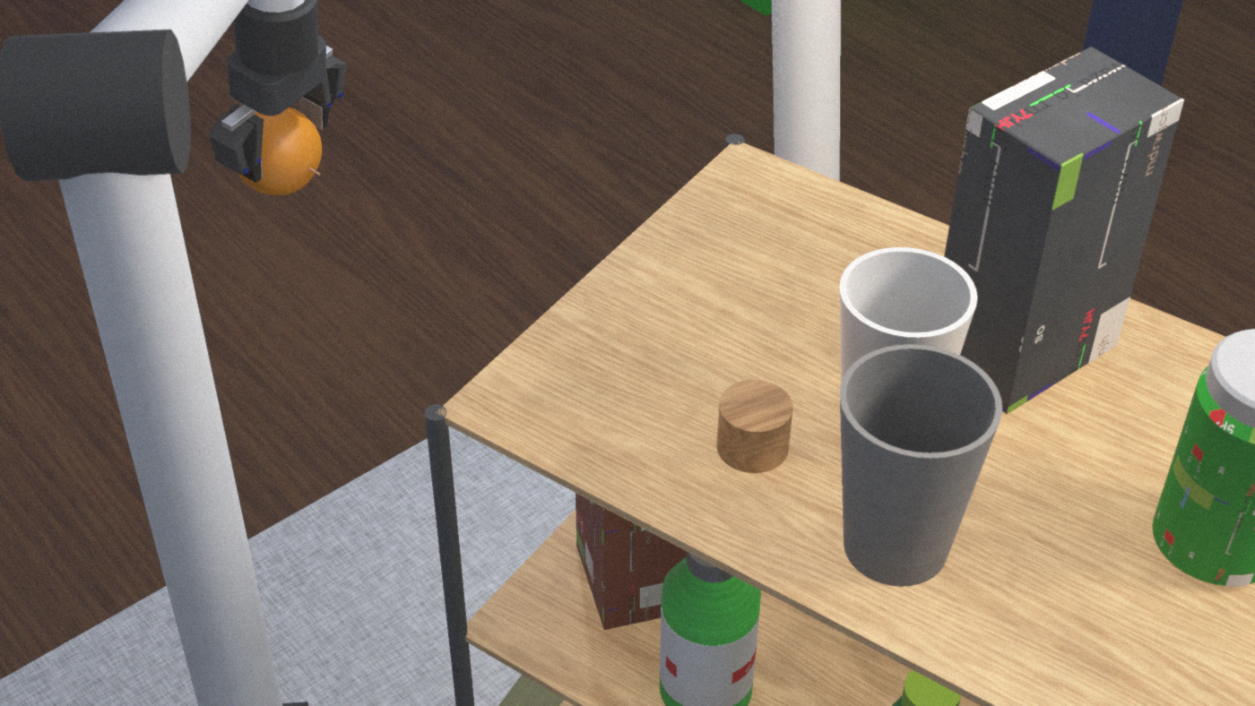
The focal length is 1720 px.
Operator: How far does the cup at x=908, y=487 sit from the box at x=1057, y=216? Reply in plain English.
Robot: A straight line from the box at x=1057, y=216 to the cup at x=908, y=487 would be 16.4cm long.
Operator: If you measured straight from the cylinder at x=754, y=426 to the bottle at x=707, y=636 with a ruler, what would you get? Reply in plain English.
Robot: The distance of the cylinder at x=754, y=426 from the bottle at x=707, y=636 is about 14.3cm.
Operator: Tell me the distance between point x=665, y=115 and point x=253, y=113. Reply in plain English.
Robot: Point x=665, y=115 and point x=253, y=113 sit about 162.2cm from each other.
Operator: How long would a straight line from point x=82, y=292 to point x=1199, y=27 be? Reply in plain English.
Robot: Measured point to point, point x=82, y=292 and point x=1199, y=27 are 198.6cm apart.
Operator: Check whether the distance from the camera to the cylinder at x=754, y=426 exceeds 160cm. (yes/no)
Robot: No.
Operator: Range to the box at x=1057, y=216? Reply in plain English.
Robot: The box at x=1057, y=216 is at a depth of 84.5cm.
